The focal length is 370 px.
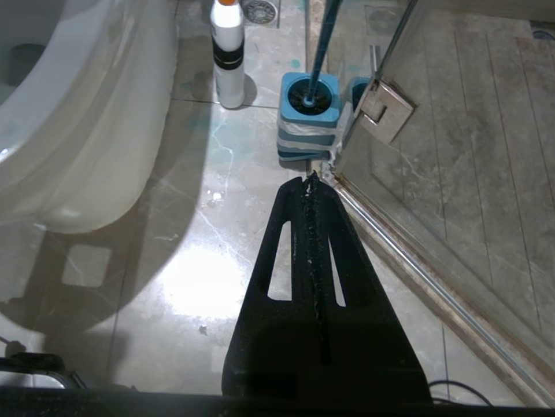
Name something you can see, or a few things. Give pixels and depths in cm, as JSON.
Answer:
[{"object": "white cleaner", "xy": [228, 55], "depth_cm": 65.5}]

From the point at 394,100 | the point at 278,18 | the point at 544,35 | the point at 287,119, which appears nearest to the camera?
the point at 544,35

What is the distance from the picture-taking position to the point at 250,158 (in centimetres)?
77.3

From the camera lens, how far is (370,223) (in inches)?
27.49

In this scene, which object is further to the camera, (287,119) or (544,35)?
(287,119)

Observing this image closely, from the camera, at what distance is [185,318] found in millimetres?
663

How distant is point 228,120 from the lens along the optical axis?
0.80 meters

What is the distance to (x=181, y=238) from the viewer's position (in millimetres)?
709

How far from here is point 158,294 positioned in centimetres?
67.4

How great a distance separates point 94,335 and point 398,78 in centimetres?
63.2

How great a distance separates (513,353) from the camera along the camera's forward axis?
63.3cm

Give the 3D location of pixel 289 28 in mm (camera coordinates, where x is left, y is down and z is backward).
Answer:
(-24, -436, -895)

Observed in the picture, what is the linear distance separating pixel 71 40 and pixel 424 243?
59.9cm

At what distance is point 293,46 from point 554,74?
635 mm

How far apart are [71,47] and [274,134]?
47.8cm

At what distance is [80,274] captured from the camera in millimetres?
675

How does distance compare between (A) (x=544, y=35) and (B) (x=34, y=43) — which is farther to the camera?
(B) (x=34, y=43)

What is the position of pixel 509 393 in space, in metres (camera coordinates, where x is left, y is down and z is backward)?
(-0.396, 0.318, -0.647)
